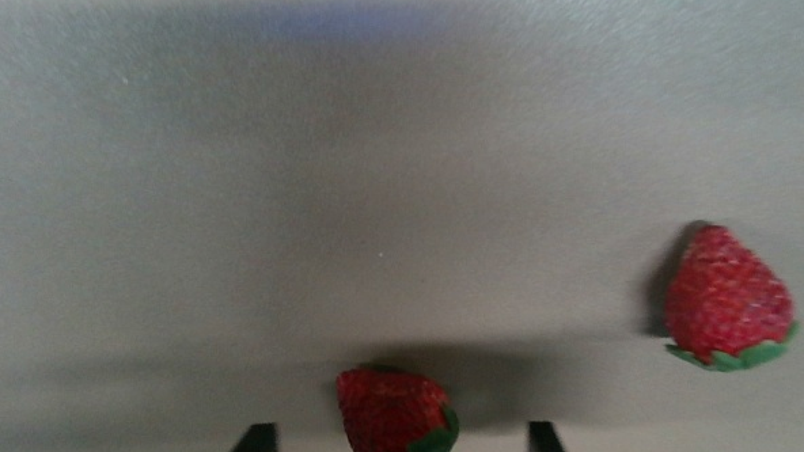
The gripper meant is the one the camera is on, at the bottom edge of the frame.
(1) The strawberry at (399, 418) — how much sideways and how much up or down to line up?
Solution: left: 0.0 cm / up: 1.4 cm
